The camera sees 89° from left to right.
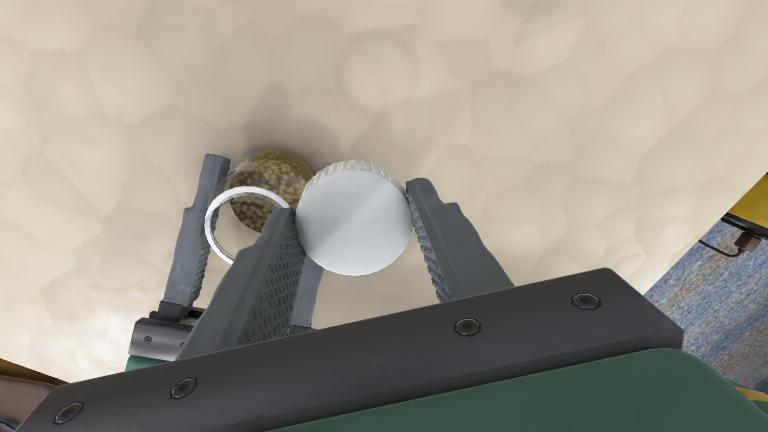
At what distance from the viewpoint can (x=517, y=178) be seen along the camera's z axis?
1.015ft

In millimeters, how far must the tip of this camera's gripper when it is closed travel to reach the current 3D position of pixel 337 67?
132

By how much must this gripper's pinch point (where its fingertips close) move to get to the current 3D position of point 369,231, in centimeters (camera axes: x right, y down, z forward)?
(0.7, 0.7, -0.8)

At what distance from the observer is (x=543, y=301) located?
7.0cm

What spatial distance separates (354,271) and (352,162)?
51mm

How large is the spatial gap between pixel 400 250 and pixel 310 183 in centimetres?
5.1

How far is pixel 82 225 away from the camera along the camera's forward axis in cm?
29.7

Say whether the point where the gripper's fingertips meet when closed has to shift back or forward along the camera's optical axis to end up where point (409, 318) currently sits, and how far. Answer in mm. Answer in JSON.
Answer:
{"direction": "back", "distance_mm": 112}

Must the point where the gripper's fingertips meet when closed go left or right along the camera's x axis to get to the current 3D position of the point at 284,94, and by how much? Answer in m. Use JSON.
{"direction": "left", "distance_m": 0.055}

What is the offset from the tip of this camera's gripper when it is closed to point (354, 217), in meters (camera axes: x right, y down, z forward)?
(0.001, 0.000, -0.011)

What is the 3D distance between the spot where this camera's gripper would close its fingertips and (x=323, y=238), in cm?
1.9

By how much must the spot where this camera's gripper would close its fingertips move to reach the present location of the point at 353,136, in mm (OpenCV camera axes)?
(-8, -58, 102)

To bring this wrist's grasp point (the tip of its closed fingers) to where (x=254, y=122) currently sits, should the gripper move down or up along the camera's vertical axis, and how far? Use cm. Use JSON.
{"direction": "up", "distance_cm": 6.6}

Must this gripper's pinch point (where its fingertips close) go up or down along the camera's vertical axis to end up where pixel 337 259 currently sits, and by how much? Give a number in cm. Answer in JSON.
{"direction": "down", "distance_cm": 2.0}

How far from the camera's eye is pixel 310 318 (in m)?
0.260

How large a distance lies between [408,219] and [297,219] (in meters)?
0.049

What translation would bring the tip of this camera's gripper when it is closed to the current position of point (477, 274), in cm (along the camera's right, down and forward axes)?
(3.7, 1.4, -8.6)

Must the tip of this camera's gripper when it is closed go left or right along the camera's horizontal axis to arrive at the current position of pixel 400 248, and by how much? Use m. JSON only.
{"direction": "right", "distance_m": 0.021}

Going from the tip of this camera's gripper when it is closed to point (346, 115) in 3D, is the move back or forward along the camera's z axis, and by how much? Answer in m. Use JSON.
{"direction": "forward", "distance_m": 0.096}

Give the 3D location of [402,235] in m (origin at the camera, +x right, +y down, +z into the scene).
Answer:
(0.008, 0.009, 0.179)
